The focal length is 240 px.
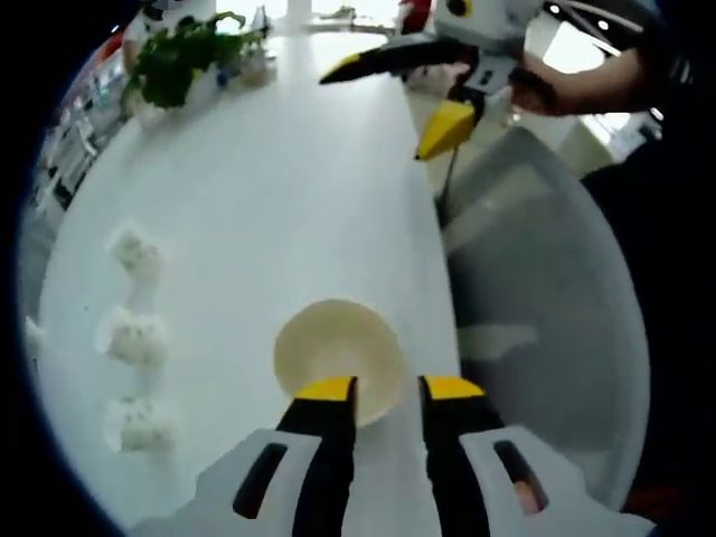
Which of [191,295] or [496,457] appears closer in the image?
[496,457]

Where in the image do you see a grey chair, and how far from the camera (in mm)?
(542, 313), 199 mm

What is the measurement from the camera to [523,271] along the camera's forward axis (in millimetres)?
228

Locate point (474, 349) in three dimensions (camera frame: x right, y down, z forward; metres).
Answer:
(0.108, 0.088, 0.259)

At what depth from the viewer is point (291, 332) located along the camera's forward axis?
120 millimetres

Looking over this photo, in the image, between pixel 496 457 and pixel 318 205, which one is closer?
pixel 496 457

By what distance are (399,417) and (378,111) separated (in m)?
0.51

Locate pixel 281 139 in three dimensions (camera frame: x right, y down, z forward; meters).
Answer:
(-0.171, -0.228, 0.326)

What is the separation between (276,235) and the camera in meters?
0.25

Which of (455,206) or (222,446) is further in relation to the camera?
(455,206)

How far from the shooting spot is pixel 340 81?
0.551 feet

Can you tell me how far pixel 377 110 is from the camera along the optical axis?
403 millimetres

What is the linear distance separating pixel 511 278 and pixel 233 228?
33.3 cm

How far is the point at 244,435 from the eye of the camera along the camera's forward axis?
161 millimetres

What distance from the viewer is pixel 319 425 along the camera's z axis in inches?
2.71

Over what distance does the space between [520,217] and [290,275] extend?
261 millimetres

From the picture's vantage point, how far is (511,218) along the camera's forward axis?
242mm

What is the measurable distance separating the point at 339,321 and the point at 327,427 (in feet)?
0.21
